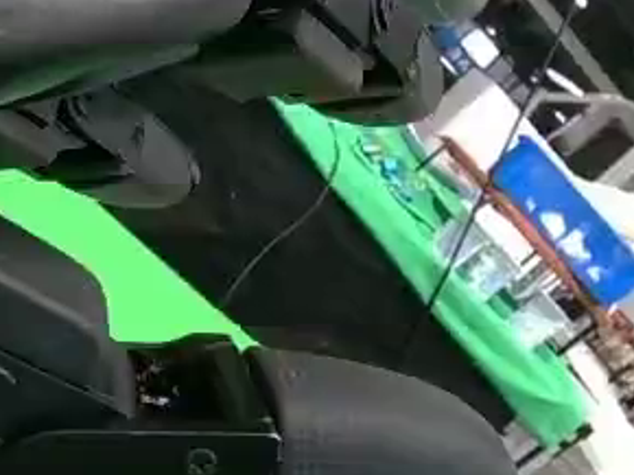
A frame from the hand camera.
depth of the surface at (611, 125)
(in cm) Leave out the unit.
606.8
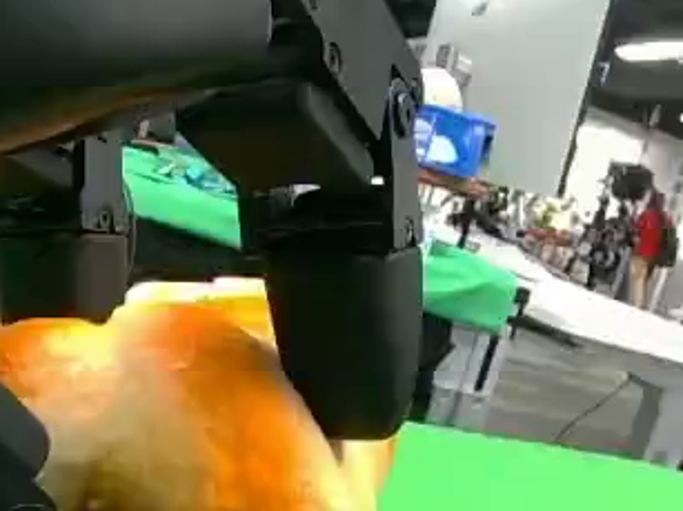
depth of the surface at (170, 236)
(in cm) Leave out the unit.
87.2
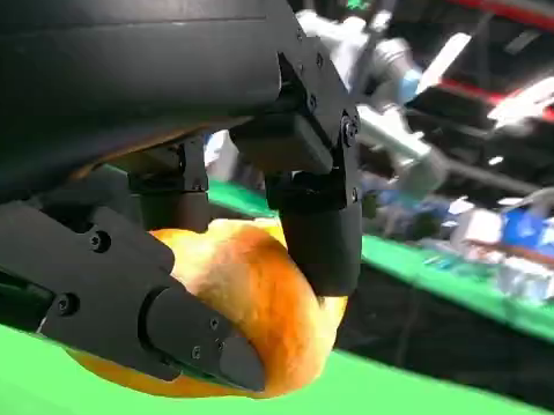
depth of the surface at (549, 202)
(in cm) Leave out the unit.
544.2
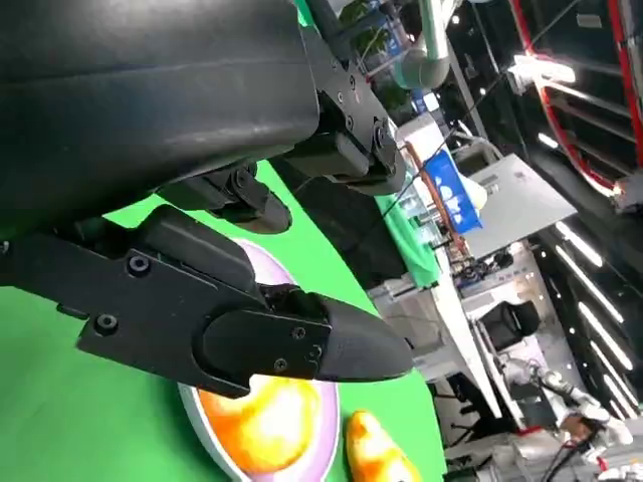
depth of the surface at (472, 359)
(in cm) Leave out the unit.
134.5
